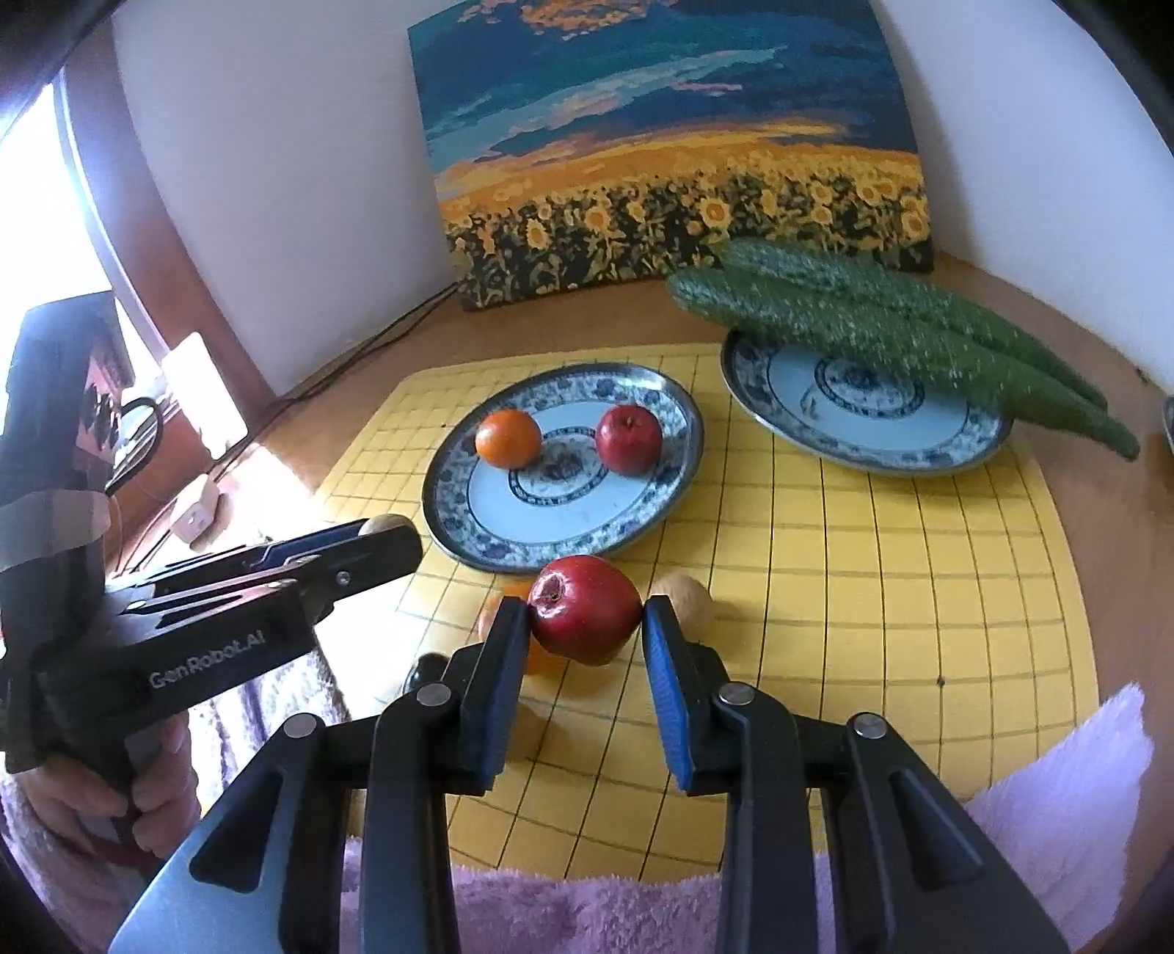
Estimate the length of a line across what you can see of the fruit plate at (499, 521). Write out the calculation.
Actual span ~ 14.6 cm
Edges: (422, 502), (702, 429)
Span in the image = sqrt((702 - 422)**2 + (502 - 429)**2) = 289 px
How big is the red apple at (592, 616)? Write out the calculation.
Actual span ~ 2.9 cm
Edges: (536, 579), (627, 639)
Span in the image = sqrt((627 - 536)**2 + (639 - 579)**2) = 109 px
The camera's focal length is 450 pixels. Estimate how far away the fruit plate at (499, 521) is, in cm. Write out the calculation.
Depth = focal length * actual span / span in the image = 450 * 14.6 / 289 = 22.7 cm
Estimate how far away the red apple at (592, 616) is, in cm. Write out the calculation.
Depth = focal length * actual span / span in the image = 450 * 2.9 / 109 = 12.0 cm
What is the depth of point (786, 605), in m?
0.156
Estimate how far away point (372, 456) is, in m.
0.304
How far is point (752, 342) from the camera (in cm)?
25.3
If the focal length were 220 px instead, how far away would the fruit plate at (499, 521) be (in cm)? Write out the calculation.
Depth = focal length * actual span / span in the image = 220 * 14.6 / 289 = 11.1 cm
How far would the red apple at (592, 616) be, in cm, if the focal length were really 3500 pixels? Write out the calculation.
Depth = focal length * actual span / span in the image = 3500 * 2.9 / 109 = 93.1 cm
